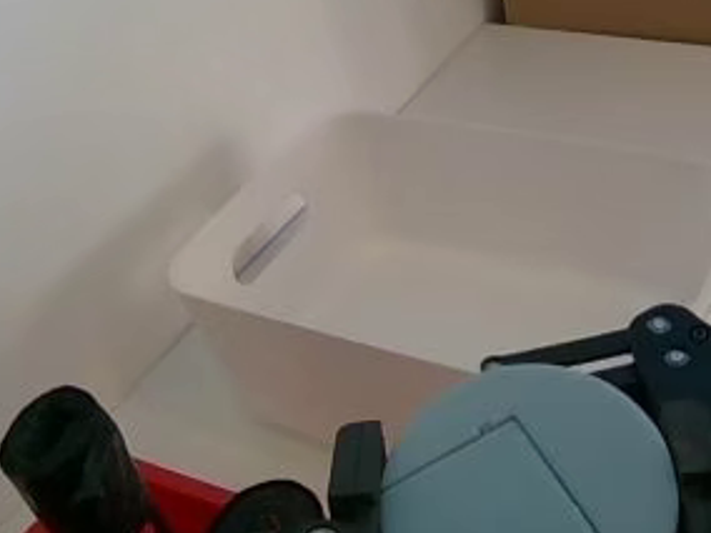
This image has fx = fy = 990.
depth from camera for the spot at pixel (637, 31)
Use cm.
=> roughly 90.2 cm
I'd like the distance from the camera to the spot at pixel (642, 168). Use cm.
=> roughly 58.8 cm
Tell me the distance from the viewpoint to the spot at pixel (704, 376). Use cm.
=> roughly 22.4 cm
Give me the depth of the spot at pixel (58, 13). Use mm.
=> roughly 580 mm
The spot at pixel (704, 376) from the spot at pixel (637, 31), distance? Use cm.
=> roughly 74.6 cm
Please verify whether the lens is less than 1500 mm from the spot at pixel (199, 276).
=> yes
